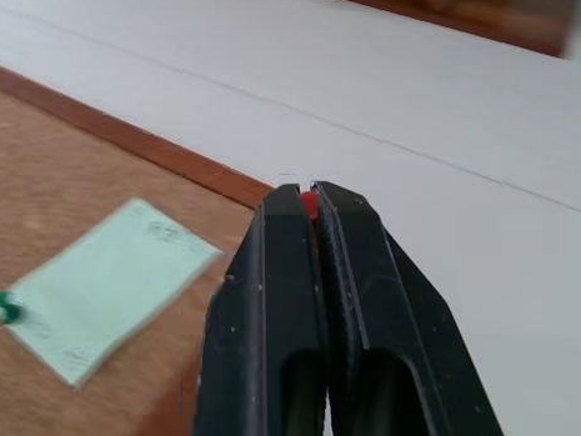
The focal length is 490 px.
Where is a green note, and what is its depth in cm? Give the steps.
Pixel: (106, 285)
Edge pixels: (29, 348), (170, 218)
Apparent size = sqrt((170 - 29)^2 + (348 - 218)^2) = 192 px
Physical size ≈ 7.5 cm
Distance = focal length * physical size / apparent size = 490 * 7.5 / 192 = 19.1 cm
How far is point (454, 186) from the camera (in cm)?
25.9
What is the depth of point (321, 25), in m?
0.406
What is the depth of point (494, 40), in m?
0.408
